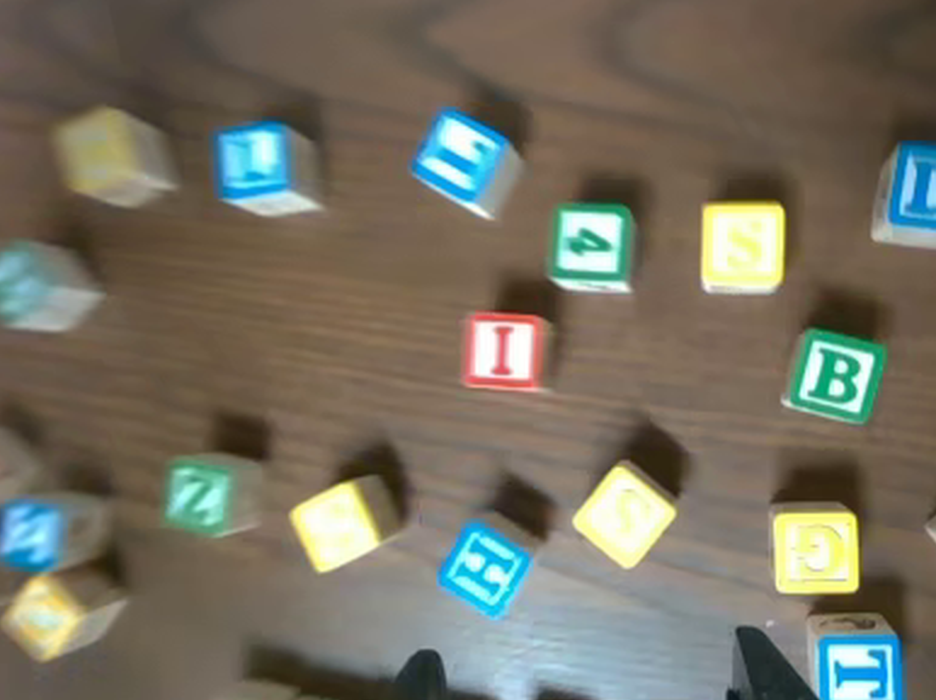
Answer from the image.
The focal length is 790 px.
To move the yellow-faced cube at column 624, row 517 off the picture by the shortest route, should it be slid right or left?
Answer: right
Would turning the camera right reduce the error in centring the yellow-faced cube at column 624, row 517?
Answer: yes
